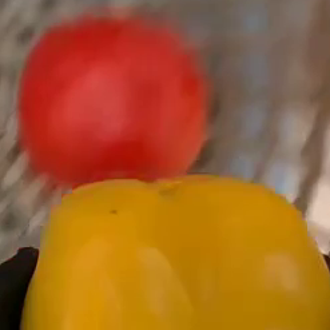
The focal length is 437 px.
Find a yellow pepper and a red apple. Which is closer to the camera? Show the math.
Yellow pepper: pixel (177, 302), depth ≈ 7.7 cm
Red apple: pixel (113, 99), depth ≈ 14.5 cm
Depths: 7.7 < 14.5
Closer: yellow pepper
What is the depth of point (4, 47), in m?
0.200
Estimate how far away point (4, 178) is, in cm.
21.9
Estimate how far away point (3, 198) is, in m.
0.223
